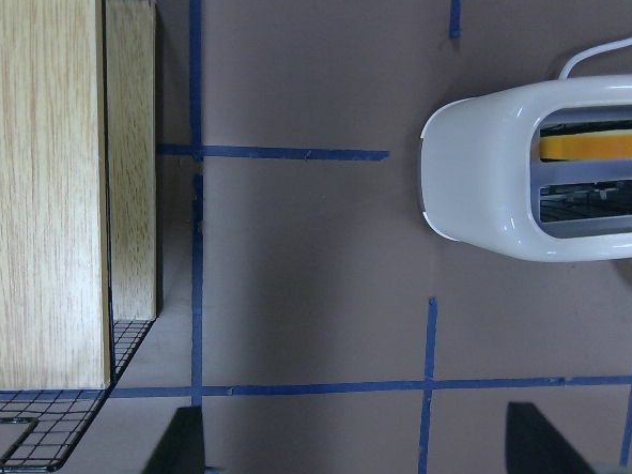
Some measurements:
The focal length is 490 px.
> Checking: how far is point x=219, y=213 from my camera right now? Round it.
Approximately 47 centimeters
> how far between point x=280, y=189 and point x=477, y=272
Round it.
Approximately 22 centimeters
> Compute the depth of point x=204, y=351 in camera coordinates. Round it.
Approximately 49 centimeters
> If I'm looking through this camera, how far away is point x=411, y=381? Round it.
Approximately 52 centimeters
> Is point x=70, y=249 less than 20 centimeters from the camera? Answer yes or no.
No
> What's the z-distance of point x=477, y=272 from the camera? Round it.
Approximately 52 centimeters
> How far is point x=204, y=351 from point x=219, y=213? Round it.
Approximately 14 centimeters
